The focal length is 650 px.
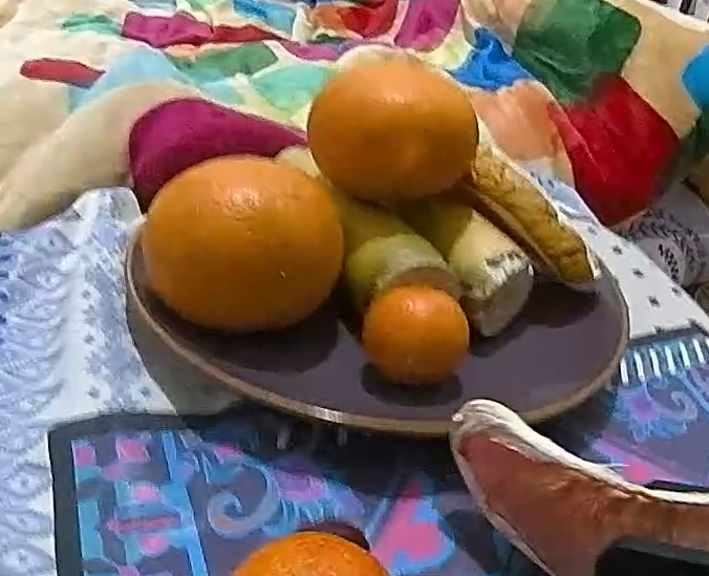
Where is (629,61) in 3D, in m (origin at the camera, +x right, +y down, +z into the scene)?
(0.294, -0.258, 0.627)

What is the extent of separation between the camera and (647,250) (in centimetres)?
66.2

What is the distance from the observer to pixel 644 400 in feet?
0.76

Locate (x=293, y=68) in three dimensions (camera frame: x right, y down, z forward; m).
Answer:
(-0.056, -0.218, 0.609)

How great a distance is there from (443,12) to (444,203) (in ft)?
2.29

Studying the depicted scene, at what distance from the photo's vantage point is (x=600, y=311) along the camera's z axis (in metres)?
0.25

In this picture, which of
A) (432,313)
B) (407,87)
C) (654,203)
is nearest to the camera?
(432,313)

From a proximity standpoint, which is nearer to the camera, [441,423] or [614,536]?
[614,536]

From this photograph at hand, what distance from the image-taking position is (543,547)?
0.14 m

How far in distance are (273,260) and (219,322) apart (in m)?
0.03

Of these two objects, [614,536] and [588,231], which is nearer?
[614,536]

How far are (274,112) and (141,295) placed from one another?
1.171ft

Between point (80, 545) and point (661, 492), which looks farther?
point (80, 545)

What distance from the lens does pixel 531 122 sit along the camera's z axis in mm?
606

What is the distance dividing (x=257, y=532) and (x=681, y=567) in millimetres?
108

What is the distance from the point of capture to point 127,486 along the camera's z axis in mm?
168

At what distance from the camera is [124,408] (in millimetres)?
187

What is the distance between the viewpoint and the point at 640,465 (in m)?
0.20

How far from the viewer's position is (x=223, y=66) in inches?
25.05

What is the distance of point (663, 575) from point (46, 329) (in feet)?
0.69

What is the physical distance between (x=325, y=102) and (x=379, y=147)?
2.7 centimetres

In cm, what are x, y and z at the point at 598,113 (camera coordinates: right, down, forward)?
(25.8, -19.7, 64.4)

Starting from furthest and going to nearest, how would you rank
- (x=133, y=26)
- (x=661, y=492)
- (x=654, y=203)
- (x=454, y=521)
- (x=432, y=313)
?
(x=133, y=26)
(x=654, y=203)
(x=432, y=313)
(x=454, y=521)
(x=661, y=492)
